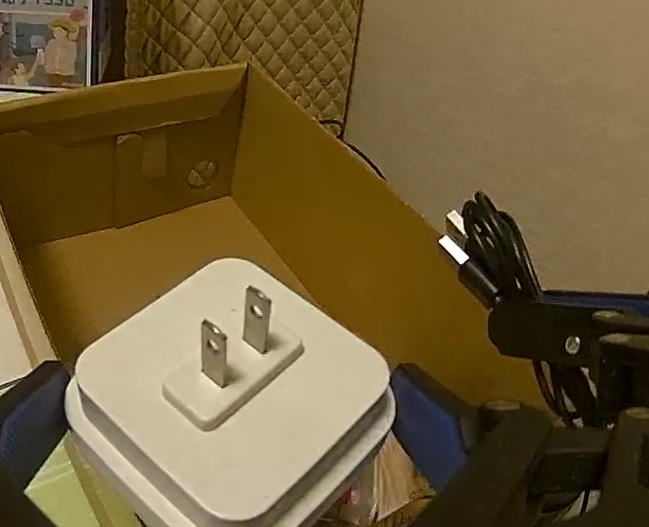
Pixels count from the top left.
what depth is the open cardboard box near <336, 179> at
(Unit: inches)
about 16.5 inches
Let me check the distance from the white plug adapter near <228, 399> to the surface at <15, 438>. (Unit: inches)
about 1.7 inches
Depth reading at the white plug adapter near <228, 399>? (Unit: inches)
about 4.9 inches
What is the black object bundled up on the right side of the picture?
It is a coiled black cable with metal-tipped connectors.
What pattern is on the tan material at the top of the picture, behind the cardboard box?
It has a quilted diamond pattern.
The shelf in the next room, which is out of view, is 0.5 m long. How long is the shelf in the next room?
0.5 m
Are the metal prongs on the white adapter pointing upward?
Yes, they point up.
